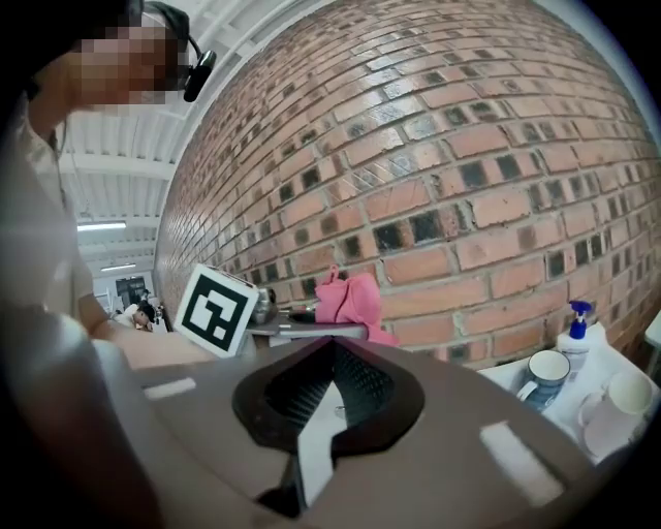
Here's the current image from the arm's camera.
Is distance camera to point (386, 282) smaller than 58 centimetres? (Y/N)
Y
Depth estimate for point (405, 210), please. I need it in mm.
246 millimetres
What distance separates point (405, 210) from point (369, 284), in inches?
6.2 inches
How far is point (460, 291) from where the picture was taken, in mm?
215 millimetres
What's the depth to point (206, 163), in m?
0.622 metres
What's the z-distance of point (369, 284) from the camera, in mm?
175 millimetres
